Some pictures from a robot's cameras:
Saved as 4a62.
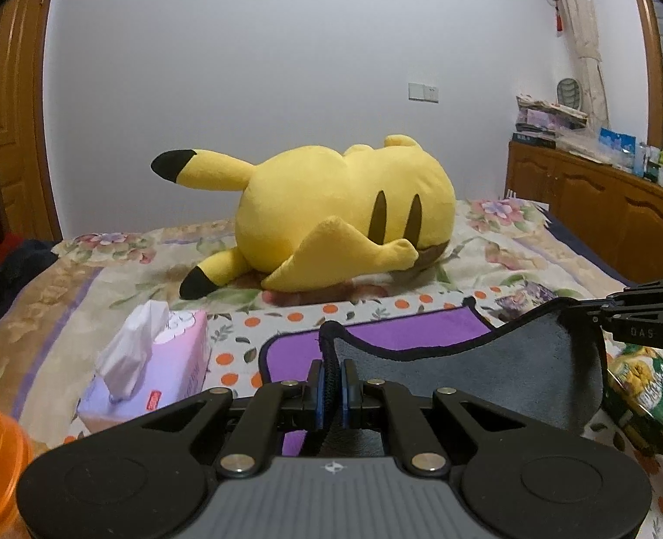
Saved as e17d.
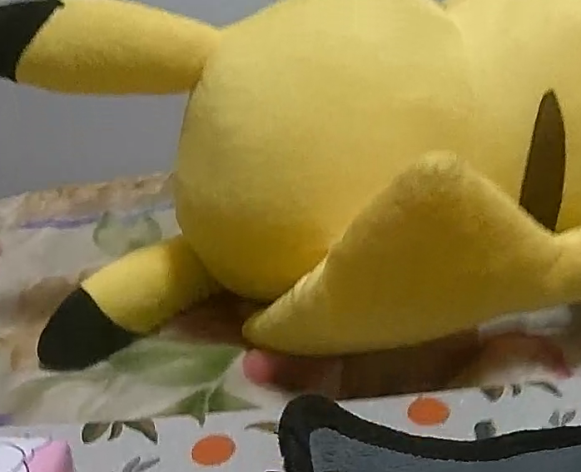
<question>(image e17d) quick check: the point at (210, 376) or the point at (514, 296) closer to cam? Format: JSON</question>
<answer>{"answer": "point at (514, 296)"}</answer>
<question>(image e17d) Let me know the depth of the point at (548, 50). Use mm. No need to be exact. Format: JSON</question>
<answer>{"answer_mm": 360}</answer>
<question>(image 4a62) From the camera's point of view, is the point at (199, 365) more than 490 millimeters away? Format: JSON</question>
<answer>{"answer": false}</answer>
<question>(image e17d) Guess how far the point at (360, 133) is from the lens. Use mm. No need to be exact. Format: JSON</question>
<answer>{"answer_mm": 328}</answer>
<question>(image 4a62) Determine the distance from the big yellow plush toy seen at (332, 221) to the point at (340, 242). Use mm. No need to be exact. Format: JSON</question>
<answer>{"answer_mm": 32}</answer>
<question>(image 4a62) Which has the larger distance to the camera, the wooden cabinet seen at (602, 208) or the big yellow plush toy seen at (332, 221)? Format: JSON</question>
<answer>{"answer": "wooden cabinet"}</answer>
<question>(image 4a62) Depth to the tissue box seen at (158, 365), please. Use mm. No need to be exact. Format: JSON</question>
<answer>{"answer_mm": 240}</answer>
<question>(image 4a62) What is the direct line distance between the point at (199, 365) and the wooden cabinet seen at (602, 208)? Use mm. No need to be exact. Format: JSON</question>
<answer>{"answer_mm": 1568}</answer>
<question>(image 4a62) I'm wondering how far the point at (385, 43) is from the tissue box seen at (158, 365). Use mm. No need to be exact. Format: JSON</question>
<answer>{"answer_mm": 1648}</answer>
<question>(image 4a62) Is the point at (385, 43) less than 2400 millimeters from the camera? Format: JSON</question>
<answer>{"answer": true}</answer>
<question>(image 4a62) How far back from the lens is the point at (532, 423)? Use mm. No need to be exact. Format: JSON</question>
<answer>{"answer_mm": 65}</answer>
